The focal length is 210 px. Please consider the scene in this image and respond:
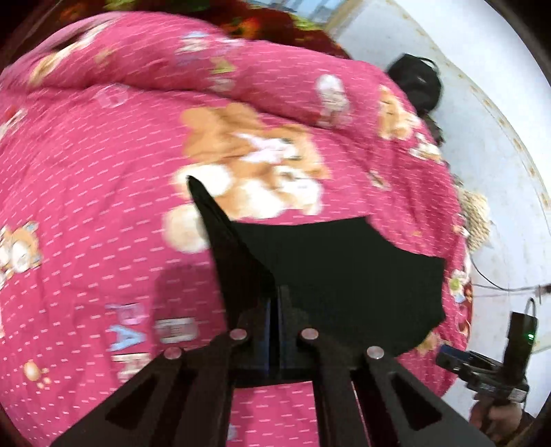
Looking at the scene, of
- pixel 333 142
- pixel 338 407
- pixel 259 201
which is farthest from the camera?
pixel 333 142

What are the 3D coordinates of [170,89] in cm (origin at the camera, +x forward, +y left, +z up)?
(23.8, 15.7, 22.5)

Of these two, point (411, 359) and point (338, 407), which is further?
point (411, 359)

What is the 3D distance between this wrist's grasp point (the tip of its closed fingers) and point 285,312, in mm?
38

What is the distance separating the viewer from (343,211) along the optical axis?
31.6 centimetres

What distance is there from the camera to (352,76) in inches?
12.38

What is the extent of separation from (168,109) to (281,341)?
12.40 inches

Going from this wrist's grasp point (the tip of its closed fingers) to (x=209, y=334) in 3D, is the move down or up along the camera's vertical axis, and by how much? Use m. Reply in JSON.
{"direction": "down", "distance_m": 0.059}

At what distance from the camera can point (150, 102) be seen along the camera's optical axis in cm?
22.7

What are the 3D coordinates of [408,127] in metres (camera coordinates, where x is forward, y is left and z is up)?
(0.394, -0.336, 0.268)

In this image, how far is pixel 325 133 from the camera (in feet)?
1.244

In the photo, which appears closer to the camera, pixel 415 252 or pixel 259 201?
pixel 259 201

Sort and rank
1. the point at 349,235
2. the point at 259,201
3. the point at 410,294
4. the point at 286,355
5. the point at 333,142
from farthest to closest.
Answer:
the point at 333,142 → the point at 410,294 → the point at 349,235 → the point at 259,201 → the point at 286,355

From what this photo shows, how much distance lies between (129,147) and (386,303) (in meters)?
0.419

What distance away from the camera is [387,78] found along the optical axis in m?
0.396

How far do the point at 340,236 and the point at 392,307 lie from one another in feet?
0.496

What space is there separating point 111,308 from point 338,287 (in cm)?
25.5

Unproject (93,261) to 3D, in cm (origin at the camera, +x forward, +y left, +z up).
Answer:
(14.5, 16.8, -2.4)

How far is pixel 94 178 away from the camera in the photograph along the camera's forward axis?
6.47 inches

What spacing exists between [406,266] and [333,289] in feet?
0.669

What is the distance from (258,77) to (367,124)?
0.873 ft

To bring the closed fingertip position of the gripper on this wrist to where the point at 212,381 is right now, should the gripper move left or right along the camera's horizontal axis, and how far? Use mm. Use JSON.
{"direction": "left", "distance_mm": 19}

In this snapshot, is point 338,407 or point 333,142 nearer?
point 338,407

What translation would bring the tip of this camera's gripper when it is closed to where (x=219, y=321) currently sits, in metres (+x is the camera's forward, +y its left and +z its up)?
(0.057, 0.050, -0.048)

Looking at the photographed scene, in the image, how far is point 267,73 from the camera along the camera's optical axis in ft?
0.821

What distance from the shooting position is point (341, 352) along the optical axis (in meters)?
0.066

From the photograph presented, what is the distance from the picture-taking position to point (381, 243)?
1.048ft
